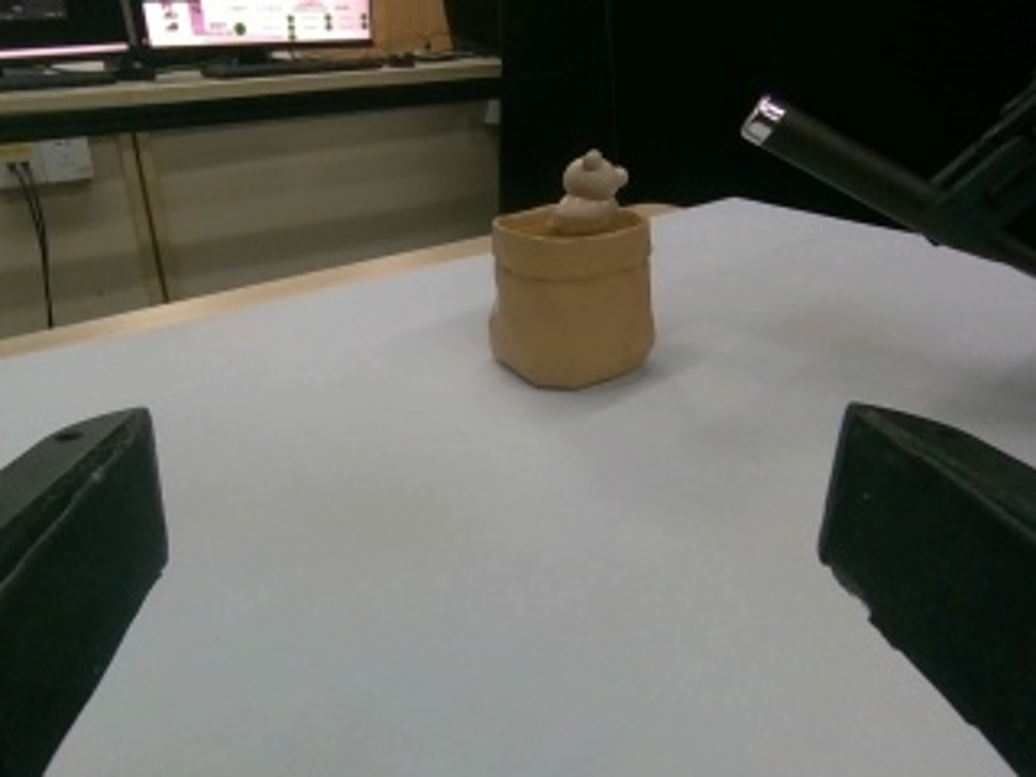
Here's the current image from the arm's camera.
Any idea how wide the cup is?
Answer:
0.077 m
What's the distance to the cup from the camera position?
Answer:
0.321 m
